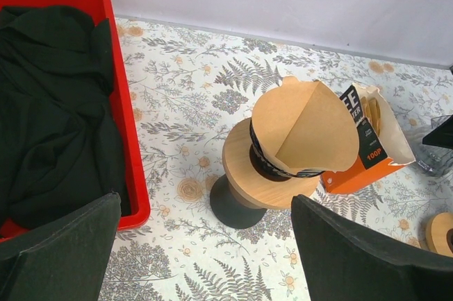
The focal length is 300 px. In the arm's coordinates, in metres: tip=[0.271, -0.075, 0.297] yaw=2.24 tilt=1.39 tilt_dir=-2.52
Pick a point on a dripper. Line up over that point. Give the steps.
Dripper: pixel (260, 153)
Where the gripper would land: (160, 280)
Gap right in the image ≈ 0.072 m
Gap up in the image ≈ 0.089 m
Image right, in the arm's axes = (cos(yaw), sin(yaw)) = (cos(2.24), sin(2.24)) = (-0.620, 0.784)
Image up, in the arm's axes = (-sin(yaw), cos(yaw)) = (-0.784, -0.620)
Move = gap right × image right + gap up × image up = 0.072 × (-0.620, 0.784) + 0.089 × (-0.784, -0.620) = (-0.114, 0.001) m
Target = tip + move = (0.271, -0.075) + (-0.114, 0.001) = (0.157, -0.074) m
Length of the move = √((-0.114)² + 0.001²) = 0.114 m
Already lined up (within 0.02 m)? 0.114 ≥ 0.02, so no
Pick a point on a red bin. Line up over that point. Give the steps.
Red bin: pixel (124, 110)
Where the gripper would land: (160, 280)
Gap right in the image ≈ -0.072 m
Gap up in the image ≈ 0.204 m
Image right, in the arm's axes = (cos(yaw), sin(yaw)) = (cos(2.24), sin(2.24)) = (-0.620, 0.784)
Image up, in the arm's axes = (-sin(yaw), cos(yaw)) = (-0.784, -0.620)
Move = gap right × image right + gap up × image up = -0.072 × (-0.620, 0.784) + 0.204 × (-0.784, -0.620) = (-0.115, -0.183) m
Target = tip + move = (0.271, -0.075) + (-0.115, -0.183) = (0.156, -0.258) m
Length of the move = √((-0.115)² + (-0.183)²) = 0.216 m
Already lined up (within 0.02 m)? 0.216 ≥ 0.02, so no
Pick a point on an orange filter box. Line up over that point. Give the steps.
Orange filter box: pixel (369, 165)
Where the gripper would land: (160, 280)
Gap right in the image ≈ 0.283 m
Gap up in the image ≈ 0.150 m
Image right, in the arm's axes = (cos(yaw), sin(yaw)) = (cos(2.24), sin(2.24)) = (-0.620, 0.784)
Image up, in the arm's axes = (-sin(yaw), cos(yaw)) = (-0.784, -0.620)
Move = gap right × image right + gap up × image up = 0.283 × (-0.620, 0.784) + 0.150 × (-0.784, -0.620) = (-0.293, 0.129) m
Target = tip + move = (0.271, -0.075) + (-0.293, 0.129) = (-0.022, 0.054) m
Length of the move = √((-0.293)² + 0.129²) = 0.320 m
Already lined up (within 0.02 m)? 0.320 ≥ 0.02, so no
